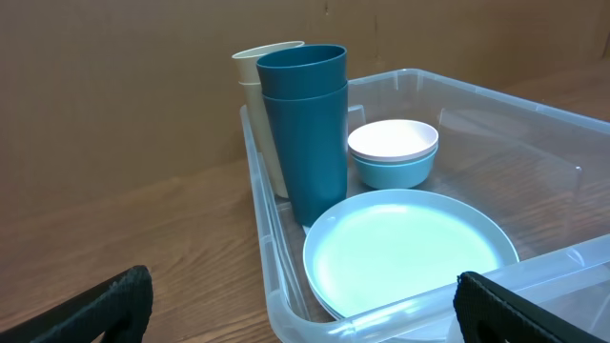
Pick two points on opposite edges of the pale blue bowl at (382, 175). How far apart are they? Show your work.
Actual size ≈ 9.4 cm
Edges: (358, 173), (432, 166)
Apparent size = √((432 - 358)² + (173 - 166)²) = 74 px
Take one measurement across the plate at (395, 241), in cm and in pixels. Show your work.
Actual size ≈ 18.8 cm
Edges: (306, 271), (482, 214)
Apparent size = √((482 - 306)² + (271 - 214)²) = 185 px
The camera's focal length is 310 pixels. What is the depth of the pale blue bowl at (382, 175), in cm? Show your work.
Distance from the camera = focal length × actual size / apparent size = 310 × 9.4 / 74 = 39.4 cm
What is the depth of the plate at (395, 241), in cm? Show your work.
Distance from the camera = focal length × actual size / apparent size = 310 × 18.8 / 185 = 31.5 cm
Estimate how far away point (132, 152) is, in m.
0.554
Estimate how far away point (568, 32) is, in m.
0.757
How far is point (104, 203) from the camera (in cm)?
54.1
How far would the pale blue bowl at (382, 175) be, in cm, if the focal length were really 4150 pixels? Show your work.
Distance from the camera = focal length × actual size / apparent size = 4150 × 9.4 / 74 = 527.2 cm
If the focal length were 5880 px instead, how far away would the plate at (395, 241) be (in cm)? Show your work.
Distance from the camera = focal length × actual size / apparent size = 5880 × 18.8 / 185 = 597.5 cm
